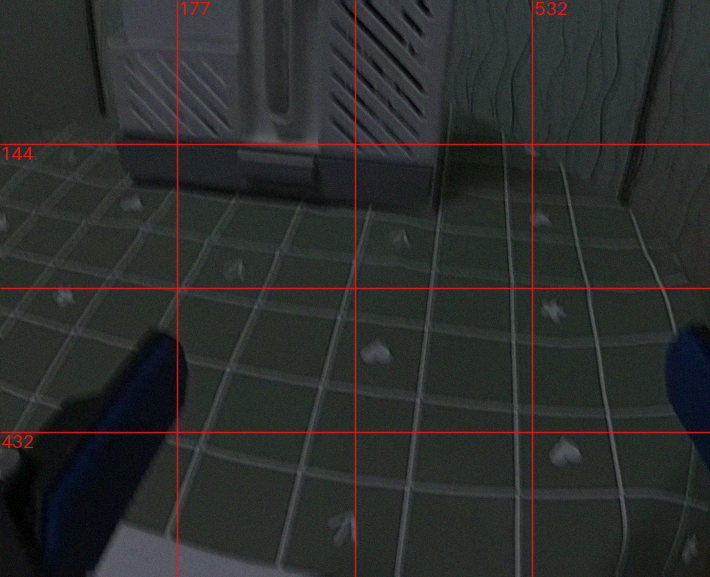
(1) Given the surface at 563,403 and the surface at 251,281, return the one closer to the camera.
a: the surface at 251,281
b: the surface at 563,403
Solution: b: the surface at 563,403
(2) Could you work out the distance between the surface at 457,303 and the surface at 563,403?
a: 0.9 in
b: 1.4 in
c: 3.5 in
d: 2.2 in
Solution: c: 3.5 in
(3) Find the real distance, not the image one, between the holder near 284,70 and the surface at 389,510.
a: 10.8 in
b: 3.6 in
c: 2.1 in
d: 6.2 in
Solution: a: 10.8 in
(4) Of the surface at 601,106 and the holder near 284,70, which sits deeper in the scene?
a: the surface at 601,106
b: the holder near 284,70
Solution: a: the surface at 601,106
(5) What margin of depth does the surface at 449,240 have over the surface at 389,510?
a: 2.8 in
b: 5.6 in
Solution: b: 5.6 in
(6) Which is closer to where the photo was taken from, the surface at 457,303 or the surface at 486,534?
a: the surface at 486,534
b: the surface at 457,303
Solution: a: the surface at 486,534
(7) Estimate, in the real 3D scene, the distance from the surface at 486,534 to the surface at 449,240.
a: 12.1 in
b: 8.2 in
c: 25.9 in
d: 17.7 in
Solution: b: 8.2 in
